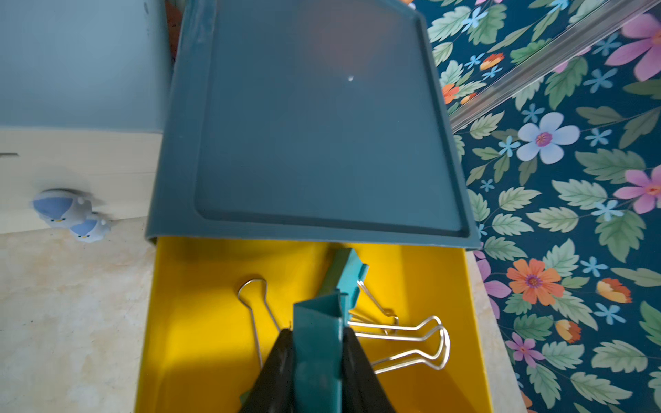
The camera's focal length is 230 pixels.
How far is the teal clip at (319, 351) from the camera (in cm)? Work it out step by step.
Physical size ≈ 1.6 cm
Opposite edges: (295, 351), (341, 352)
Size in pixels = √((341 − 295)² + (352 − 351)²) = 46 px
Depth = focal length × physical size ÷ size in pixels = 230 × 1.6 ÷ 46 = 8.0 cm
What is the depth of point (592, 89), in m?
0.392
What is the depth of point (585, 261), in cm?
41.8
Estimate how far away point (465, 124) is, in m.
0.566
